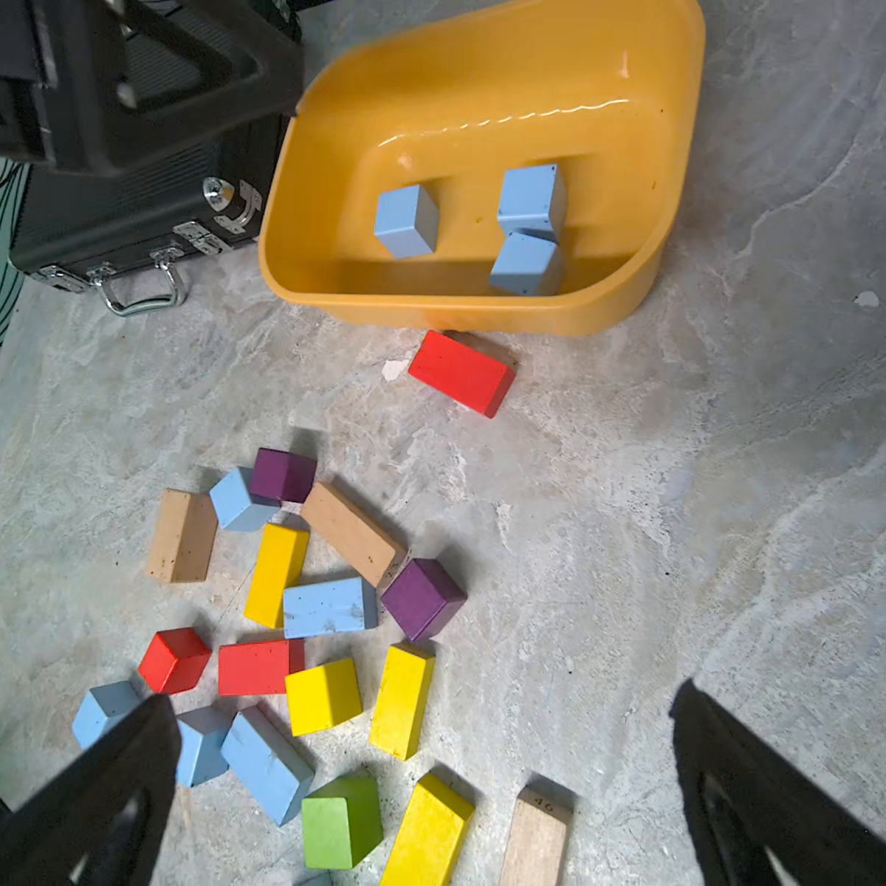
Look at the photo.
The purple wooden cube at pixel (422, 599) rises 29 mm from the table.
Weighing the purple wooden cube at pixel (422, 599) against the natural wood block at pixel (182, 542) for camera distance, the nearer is the purple wooden cube.
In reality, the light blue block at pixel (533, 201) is 36 mm wide.
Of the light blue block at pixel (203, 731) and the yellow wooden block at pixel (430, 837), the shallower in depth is the yellow wooden block.
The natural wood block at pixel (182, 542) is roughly 40 mm across.
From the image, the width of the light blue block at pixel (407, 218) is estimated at 43 mm.
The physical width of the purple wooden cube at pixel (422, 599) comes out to 36 mm.
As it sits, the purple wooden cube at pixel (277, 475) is 29 mm tall.
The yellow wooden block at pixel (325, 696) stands 29 mm high.
